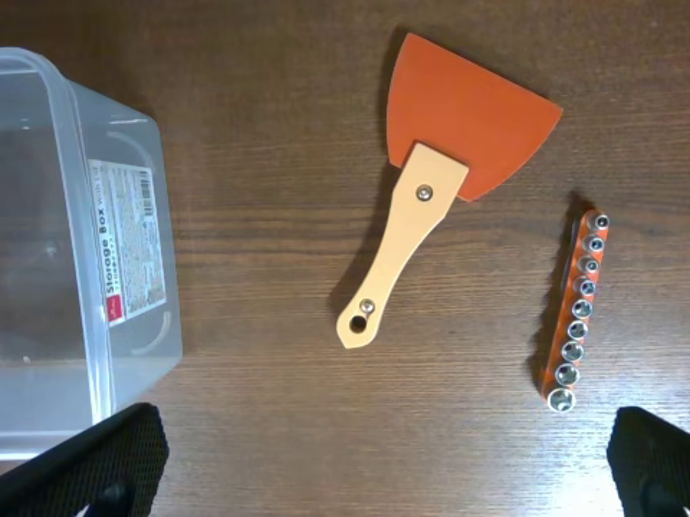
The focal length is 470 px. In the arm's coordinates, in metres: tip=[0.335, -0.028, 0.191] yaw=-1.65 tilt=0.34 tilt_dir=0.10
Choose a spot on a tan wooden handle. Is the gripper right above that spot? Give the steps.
Tan wooden handle: at (433, 177)
Spot straight below the gripper: (403, 281)
Offset right in the image ≈ 0.017 m
Offset up in the image ≈ 0.064 m
Image right, in the arm's axes = (cos(yaw), sin(yaw)) = (cos(-1.65), sin(-1.65)) = (-0.079, -0.997)
Image up, in the arm's axes = (-sin(yaw), cos(yaw)) = (0.997, -0.079)
Move = offset right * image right + offset up * image up = 0.017 * (-0.079, -0.997) + 0.064 * (0.997, -0.079) = (0.062, -0.022) m
New position = tip + move = (0.335, -0.028) + (0.062, -0.022) = (0.397, -0.050) m
Length of the move = sqrt(0.062^2 + (-0.022)^2) = 0.066 m
Lined up (within 0.02 m)? 0.066 >= 0.02, so no
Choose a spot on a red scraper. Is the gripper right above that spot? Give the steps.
Red scraper: at (470, 124)
Spot straight below the gripper: (403, 281)
Offset right in the image ≈ 0.038 m
Offset up in the image ≈ 0.094 m
Image right, in the arm's axes = (cos(yaw), sin(yaw)) = (cos(-1.65), sin(-1.65)) = (-0.079, -0.997)
Image up, in the arm's axes = (-sin(yaw), cos(yaw)) = (0.997, -0.079)
Move = offset right * image right + offset up * image up = 0.038 * (-0.079, -0.997) + 0.094 * (0.997, -0.079) = (0.091, -0.045) m
New position = tip + move = (0.335, -0.028) + (0.091, -0.045) = (0.426, -0.073) m
Length of the move = sqrt(0.091^2 + (-0.045)^2) = 0.102 m
Lined up (within 0.02 m)? 0.102 >= 0.02, so no
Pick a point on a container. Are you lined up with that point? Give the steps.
Container: at (56, 336)
Spot straight below the gripper: (403, 281)
Offset right in the image ≈ -0.238 m
Offset up in the image ≈ -0.043 m
Image right, in the arm's axes = (cos(yaw), sin(yaw)) = (cos(-1.65), sin(-1.65)) = (-0.079, -0.997)
Image up, in the arm's axes = (-sin(yaw), cos(yaw)) = (0.997, -0.079)
Move = offset right * image right + offset up * image up = -0.238 * (-0.079, -0.997) + (-0.043) * (0.997, -0.079) = (-0.024, 0.241) m
New position = tip + move = (0.335, -0.028) + (-0.024, 0.241) = (0.311, 0.213) m
Length of the move = sqrt((-0.024)^2 + 0.241^2) = 0.242 m
Lined up (within 0.02 m)? 0.242 >= 0.02, so no
